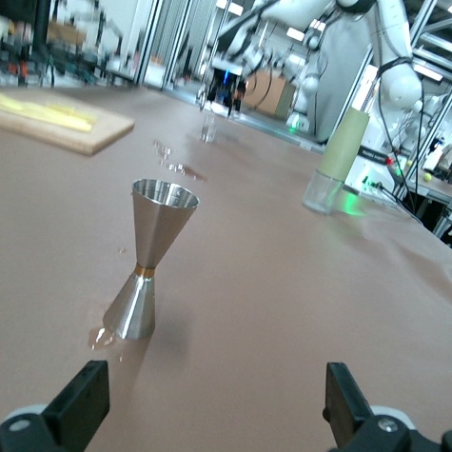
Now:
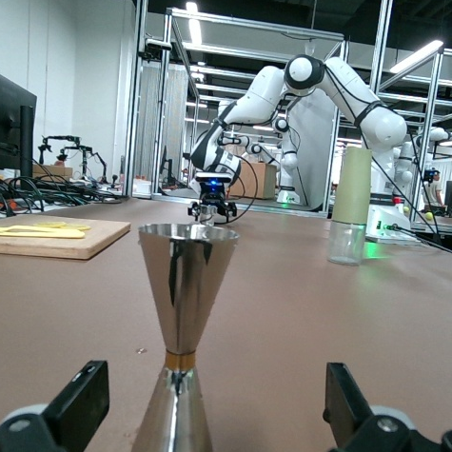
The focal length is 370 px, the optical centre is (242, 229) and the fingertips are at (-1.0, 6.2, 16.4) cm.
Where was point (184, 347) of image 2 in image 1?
[148, 264]
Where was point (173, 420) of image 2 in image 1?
[133, 304]
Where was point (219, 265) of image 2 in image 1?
[180, 222]
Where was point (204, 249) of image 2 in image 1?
[171, 212]
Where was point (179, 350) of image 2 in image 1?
[145, 265]
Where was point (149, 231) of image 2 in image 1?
[140, 191]
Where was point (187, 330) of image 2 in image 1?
[152, 254]
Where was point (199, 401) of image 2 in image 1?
[152, 297]
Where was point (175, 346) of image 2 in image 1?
[143, 262]
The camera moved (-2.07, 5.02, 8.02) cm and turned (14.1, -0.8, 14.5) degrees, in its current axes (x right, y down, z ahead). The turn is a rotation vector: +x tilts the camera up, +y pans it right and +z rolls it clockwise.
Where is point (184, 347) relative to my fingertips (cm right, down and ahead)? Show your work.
Match in image 1: (148, 264)
Lens distortion: small
Without the rotation = (148, 264) rotated by (-14.1, 0.8, -14.5) degrees = (172, 383)
Parallax in y = 383 - 347 = 36 px
Pixels from centre = 383 - 229 = 154 px
Depth = (focal length · move down - pixels from centre · move ahead) / parallax = (370 · 5.02 - 154 · 8.02) / 36 = (1857.4 - 1235.08) / 36 = 622.32 / 36 = 17.3 cm
Right of the camera = (x - centre x) · depth / focal length = (184 - 242) · 17.3 / 370 = -2.7 cm
Down from the camera = (y - centre y) · depth / focal length = (347 - 229) · 17.3 / 370 = 5.5 cm
Offset = (right, down, depth) - fingertips = (-2.7, 5.5, 17.3) - (-1.0, 6.2, 16.4) = (-1.7, -0.7, 0.9) cm
Would the fingertips close on that exact spot? maybe
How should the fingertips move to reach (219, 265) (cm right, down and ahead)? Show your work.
Match in image 1: (180, 222)
Lens distortion: small
Without the rotation = (180, 222) rotated by (-14.1, 0.8, -14.5) degrees = (195, 329)
Parallax in y = 329 - 265 = 64 px
Pixels from centre = 329 - 229 = 100 px
Depth = (focal length · move down - pixels from centre · move ahead) / parallax = (370 · 5.02 - 100 · 8.02) / 64 = (1857.4 - 802) / 64 = 1055.4 / 64 = 16.5 cm
Right of the camera = (x - centre x) · depth / focal length = (219 - 242) · 16.5 / 370 = -1.0 cm
Down from the camera = (y - centre y) · depth / focal length = (265 - 229) · 16.5 / 370 = 1.6 cm
Offset = (right, down, depth) - fingertips = (-1.0, 1.6, 16.5) - (-1.0, 6.2, 16.4) = (0.0, -4.6, 0.1) cm
Would the fingertips close on that exact spot? no
